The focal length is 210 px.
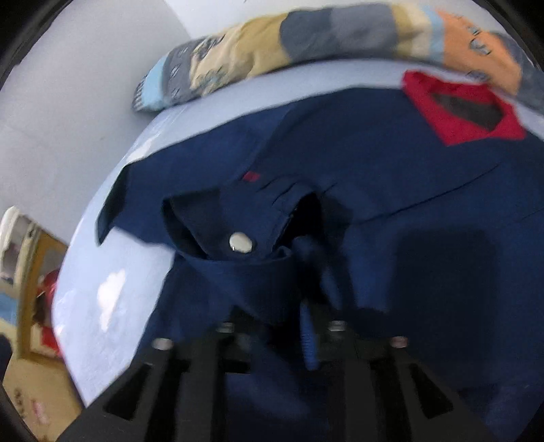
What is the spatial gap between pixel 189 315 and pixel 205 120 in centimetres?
29.6

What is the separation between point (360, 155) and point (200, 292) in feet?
0.47

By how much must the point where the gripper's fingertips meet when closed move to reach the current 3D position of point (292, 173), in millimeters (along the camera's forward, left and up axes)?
(18, -10, 81)

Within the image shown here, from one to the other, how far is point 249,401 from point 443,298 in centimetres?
10.8

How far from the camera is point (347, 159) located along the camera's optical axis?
13.4cm

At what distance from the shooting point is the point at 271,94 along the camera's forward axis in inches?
9.82

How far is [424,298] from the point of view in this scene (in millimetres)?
78

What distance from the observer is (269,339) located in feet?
0.31

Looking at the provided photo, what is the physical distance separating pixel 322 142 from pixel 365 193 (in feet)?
0.20

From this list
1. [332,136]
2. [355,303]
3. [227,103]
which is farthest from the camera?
[227,103]

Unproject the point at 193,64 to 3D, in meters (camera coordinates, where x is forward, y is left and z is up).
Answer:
(0.348, 0.197, 0.406)

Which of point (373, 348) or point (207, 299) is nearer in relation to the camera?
point (373, 348)

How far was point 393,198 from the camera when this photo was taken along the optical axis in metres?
0.11

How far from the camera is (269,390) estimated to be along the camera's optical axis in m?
0.08

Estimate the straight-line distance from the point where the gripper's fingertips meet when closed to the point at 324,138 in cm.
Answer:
11.9

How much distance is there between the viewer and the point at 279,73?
29.4cm

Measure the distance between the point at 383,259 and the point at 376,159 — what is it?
0.233 ft

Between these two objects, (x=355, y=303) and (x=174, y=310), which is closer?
(x=355, y=303)

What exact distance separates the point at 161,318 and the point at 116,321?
11.2 cm

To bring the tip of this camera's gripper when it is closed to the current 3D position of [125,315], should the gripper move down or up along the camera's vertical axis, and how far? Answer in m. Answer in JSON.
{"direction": "down", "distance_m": 0.047}

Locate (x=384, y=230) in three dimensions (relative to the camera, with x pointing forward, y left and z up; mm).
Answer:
(102, -58, 2)

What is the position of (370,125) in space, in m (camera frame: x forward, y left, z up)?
(0.140, -0.075, 0.087)

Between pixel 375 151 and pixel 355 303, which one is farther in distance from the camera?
pixel 375 151

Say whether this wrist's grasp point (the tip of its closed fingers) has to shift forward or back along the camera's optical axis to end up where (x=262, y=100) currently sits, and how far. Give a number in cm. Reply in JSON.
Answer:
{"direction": "forward", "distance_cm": 11.9}

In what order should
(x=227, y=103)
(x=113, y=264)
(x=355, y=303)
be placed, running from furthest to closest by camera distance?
(x=227, y=103) → (x=113, y=264) → (x=355, y=303)

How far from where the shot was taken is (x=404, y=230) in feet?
0.32

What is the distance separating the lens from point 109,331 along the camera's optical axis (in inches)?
6.55
